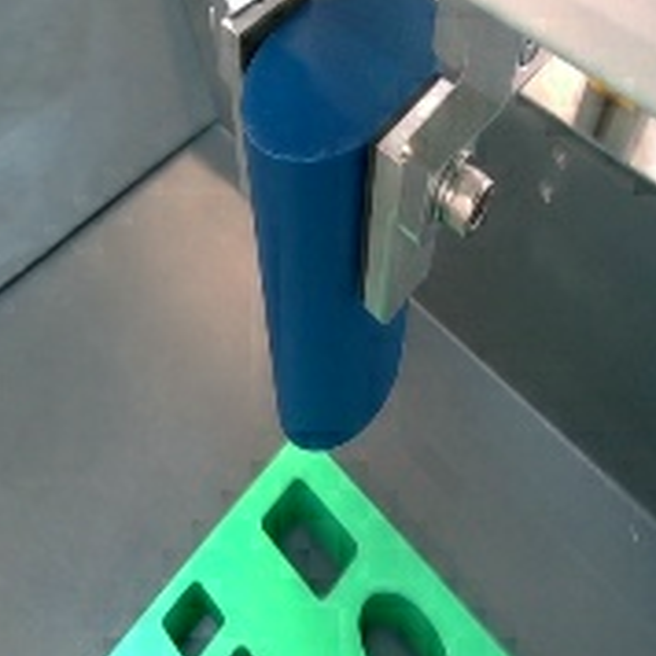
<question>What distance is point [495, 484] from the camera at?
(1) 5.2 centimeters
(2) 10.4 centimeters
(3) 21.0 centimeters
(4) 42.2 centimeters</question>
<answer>(4) 42.2 centimeters</answer>
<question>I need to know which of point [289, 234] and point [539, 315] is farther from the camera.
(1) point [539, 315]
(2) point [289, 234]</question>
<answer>(1) point [539, 315]</answer>
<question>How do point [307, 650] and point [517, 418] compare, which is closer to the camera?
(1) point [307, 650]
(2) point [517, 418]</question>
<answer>(1) point [307, 650]</answer>
